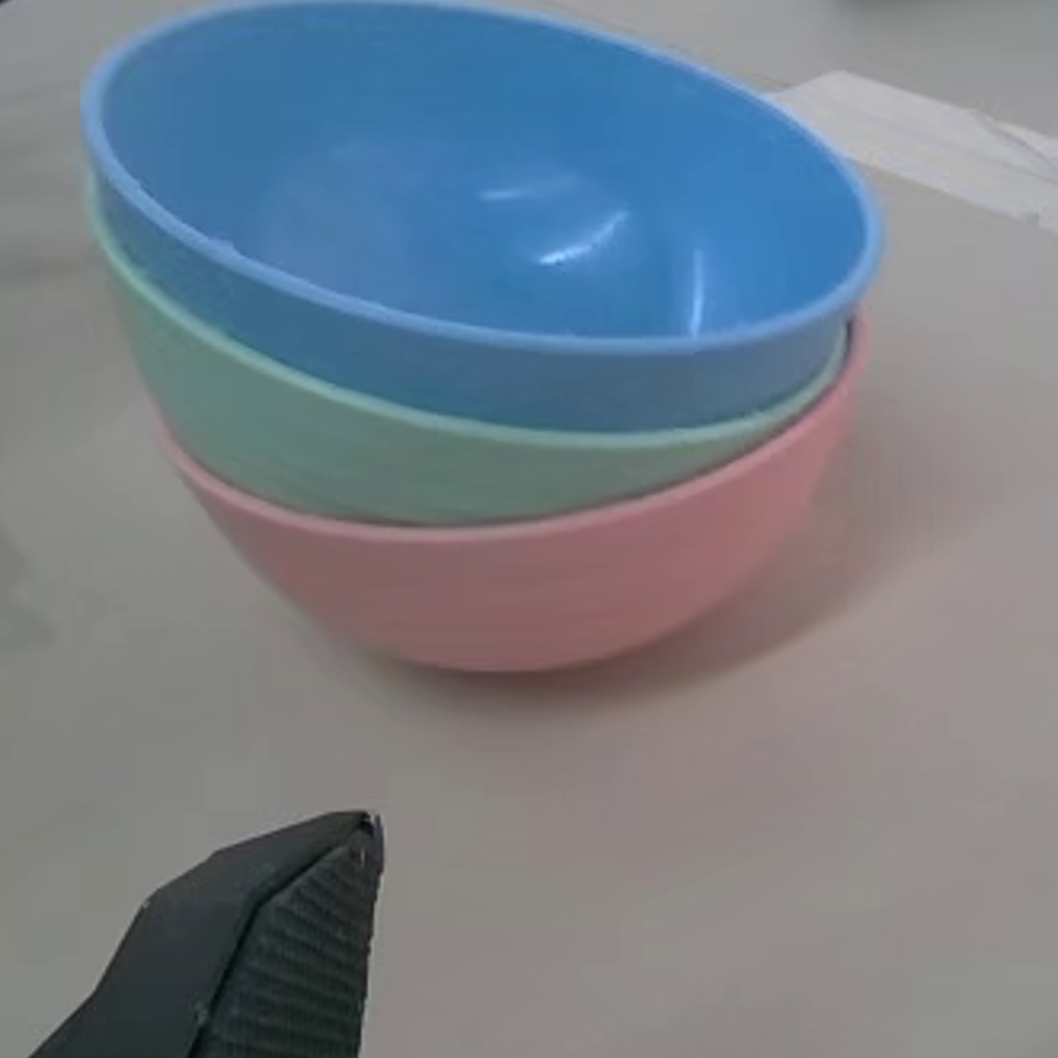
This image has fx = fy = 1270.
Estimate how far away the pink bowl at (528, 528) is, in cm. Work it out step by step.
Physical size ≈ 9.5 cm
Edge pixels: (264, 575), (821, 478)
Size in pixels = √((821 - 264)² + (575 - 478)²) = 565 px
Distance = focal length · physical size / size in pixels = 1270 · 9.5 / 565 = 21.4 cm
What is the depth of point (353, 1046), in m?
0.093
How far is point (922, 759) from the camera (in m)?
0.227
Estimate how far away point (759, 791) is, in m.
0.224
